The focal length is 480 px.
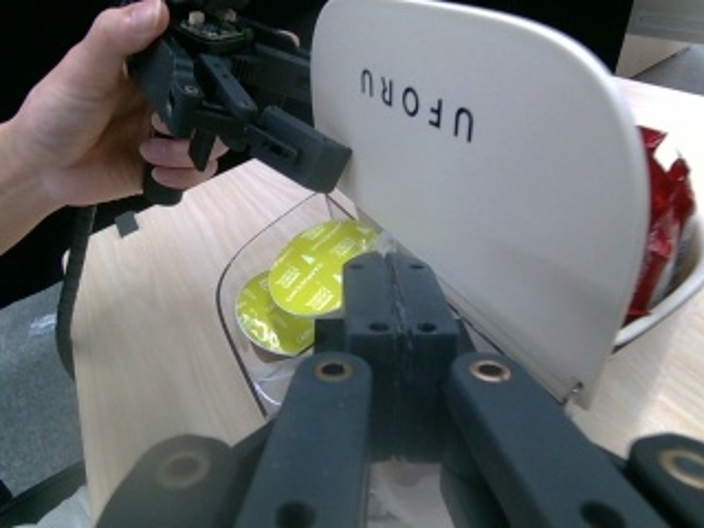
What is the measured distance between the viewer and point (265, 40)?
0.264 meters

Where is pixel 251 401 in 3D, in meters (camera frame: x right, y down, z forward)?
(-0.064, 0.088, 0.304)

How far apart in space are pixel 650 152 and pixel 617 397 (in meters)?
0.160

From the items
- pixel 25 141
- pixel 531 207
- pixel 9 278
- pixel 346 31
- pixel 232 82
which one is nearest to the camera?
pixel 531 207

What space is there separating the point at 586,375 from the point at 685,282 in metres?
0.043

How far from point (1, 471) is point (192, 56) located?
1380 mm

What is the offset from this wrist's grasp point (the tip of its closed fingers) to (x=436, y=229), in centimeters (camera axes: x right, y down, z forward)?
(2.3, -1.8, 5.3)

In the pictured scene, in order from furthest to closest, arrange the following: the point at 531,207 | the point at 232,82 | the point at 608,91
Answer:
1. the point at 232,82
2. the point at 531,207
3. the point at 608,91

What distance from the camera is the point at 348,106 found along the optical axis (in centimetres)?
19.2

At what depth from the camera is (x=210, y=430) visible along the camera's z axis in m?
0.295

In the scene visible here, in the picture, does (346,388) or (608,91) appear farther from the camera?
(608,91)

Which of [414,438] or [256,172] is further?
[256,172]

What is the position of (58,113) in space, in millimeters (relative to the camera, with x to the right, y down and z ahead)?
(-143, -73, 227)

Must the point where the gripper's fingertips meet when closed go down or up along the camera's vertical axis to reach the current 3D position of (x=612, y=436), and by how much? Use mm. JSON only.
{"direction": "down", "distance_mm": 82}

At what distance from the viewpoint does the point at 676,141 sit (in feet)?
1.368

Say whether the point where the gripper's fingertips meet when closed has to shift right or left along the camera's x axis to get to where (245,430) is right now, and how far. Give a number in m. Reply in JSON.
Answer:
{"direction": "left", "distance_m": 0.071}

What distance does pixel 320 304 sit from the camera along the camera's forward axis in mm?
198

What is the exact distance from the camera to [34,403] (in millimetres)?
1302

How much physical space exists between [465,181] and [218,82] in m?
0.120

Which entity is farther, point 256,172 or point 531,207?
point 256,172

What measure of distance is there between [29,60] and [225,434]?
0.876 m

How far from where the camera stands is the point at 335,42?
18.4 centimetres

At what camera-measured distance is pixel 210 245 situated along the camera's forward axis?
0.447 metres

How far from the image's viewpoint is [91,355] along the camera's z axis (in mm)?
369

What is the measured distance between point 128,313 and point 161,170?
18.6 centimetres

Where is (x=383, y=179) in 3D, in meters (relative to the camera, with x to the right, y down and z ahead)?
(0.012, -0.033, 0.186)

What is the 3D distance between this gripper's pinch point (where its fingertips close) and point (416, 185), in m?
0.066
